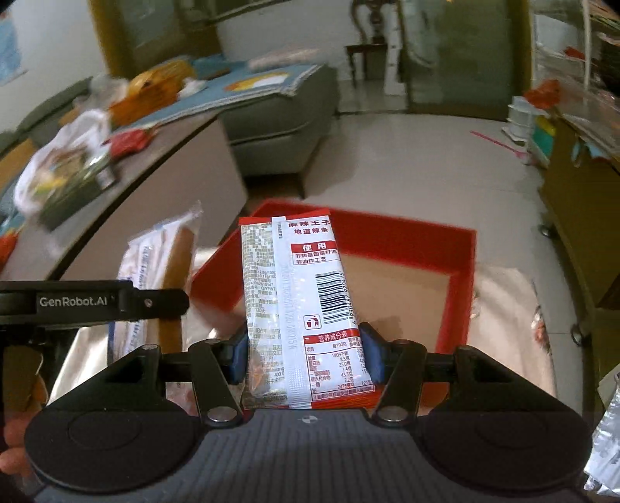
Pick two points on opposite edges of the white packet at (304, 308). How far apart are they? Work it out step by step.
Physical size: about 4.9 cm
Endpoints: (246, 311), (352, 307)
Apparent size = sqrt((352 - 246)^2 + (311 - 307)^2) = 106 px
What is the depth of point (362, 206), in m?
0.901
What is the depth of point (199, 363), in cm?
7.9
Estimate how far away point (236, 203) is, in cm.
79.8
